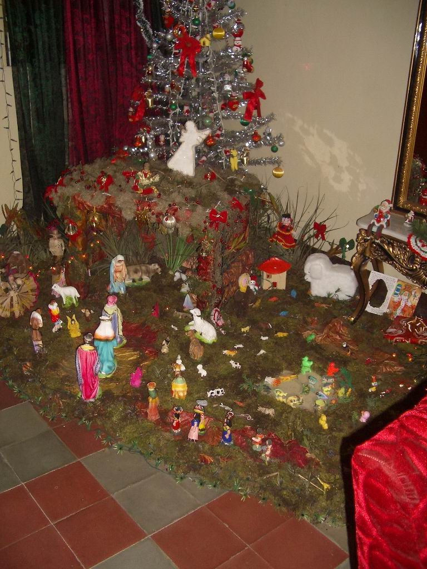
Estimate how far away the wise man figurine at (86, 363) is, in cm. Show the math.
Edges: (87, 333), (87, 402)
Real size ≈ 30.9 cm
Size in the image = 402 - 333 = 69 px
Focal length ≈ 570 px
Distance from the camera = focal length × real size / size in the image = 570 × 30.9 / 69 = 255.3 cm
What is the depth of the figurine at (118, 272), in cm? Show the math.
Edges: (118, 254), (116, 294)
Real size ≈ 26.4 cm
Size in the image = √((118 - 116)² + (294 - 254)²) = 40 px
Distance from the camera = focal length × real size / size in the image = 570 × 26.4 / 40 = 376.2 cm
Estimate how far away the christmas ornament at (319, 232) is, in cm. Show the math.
Edges: (322, 223), (322, 240)
Real size ≈ 14.0 cm
Size in the image = 240 - 223 = 17 px
Distance from the camera = focal length × real size / size in the image = 570 × 14.0 / 17 = 469.4 cm
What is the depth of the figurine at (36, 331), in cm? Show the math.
Edges: (34, 310), (39, 352)
Real size ≈ 21.8 cm
Size in the image = √((39 - 34)² + (352 - 310)²) = 42 px
Distance from the camera = focal length × real size / size in the image = 570 × 21.8 / 42 = 295.9 cm
